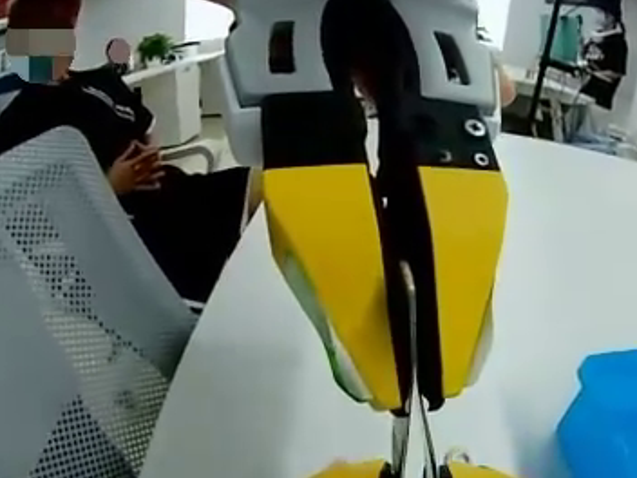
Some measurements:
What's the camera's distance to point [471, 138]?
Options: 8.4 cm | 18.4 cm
8.4 cm

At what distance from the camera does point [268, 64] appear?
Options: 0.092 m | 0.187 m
0.092 m

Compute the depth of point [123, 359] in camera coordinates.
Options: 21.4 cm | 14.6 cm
21.4 cm

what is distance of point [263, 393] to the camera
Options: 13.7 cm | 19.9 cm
19.9 cm

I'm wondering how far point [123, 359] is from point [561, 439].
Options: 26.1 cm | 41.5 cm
26.1 cm

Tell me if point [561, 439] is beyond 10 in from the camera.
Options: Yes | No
No

